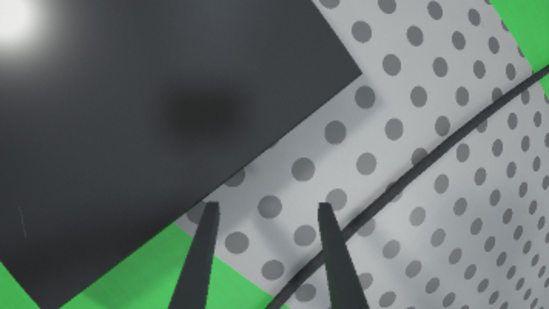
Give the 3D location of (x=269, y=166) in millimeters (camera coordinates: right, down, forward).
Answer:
(-2, 5, 141)

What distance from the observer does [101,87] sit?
3.85 inches

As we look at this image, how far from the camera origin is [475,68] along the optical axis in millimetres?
159

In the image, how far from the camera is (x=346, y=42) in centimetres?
14.2

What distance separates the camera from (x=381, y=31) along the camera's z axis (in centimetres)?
14.5

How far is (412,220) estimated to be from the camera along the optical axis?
160 mm

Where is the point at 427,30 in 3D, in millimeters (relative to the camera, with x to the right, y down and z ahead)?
(78, -62, 150)

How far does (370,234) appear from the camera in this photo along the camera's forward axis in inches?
6.13

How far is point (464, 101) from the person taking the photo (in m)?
0.159

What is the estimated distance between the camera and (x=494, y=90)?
164 mm
